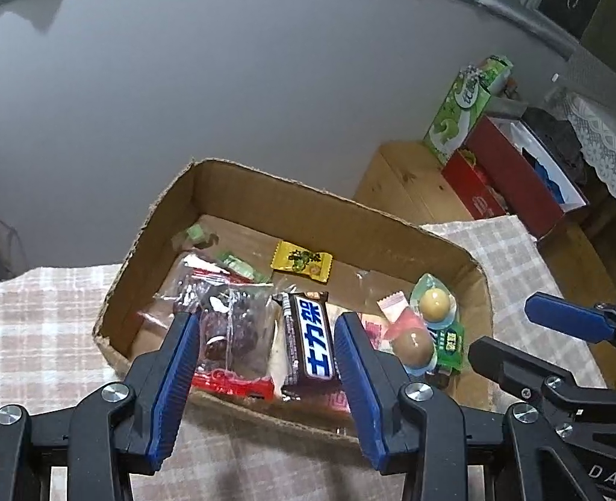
> The spot at (483, 222) — depth?
429 mm
> what is distance of the cardboard box at (304, 199) to the camera
290 mm
> What's the 3D distance the spot at (341, 187) to the cardboard box at (304, 199)?
712 mm
> Need to know how much deeper the spot at (341, 187) is than the spot at (191, 436).
768 mm
> distance from camera to the spot at (191, 26)?
485 mm
> In terms of distance from the camera, by what margin does the spot at (368, 211) exceed the spot at (500, 424)?
212 mm
> Where along the depth axis is the spot at (500, 28), counting from the camera?
687 mm
> Tell me how far it is between the spot at (500, 28) and the spot at (191, 26).
707 mm
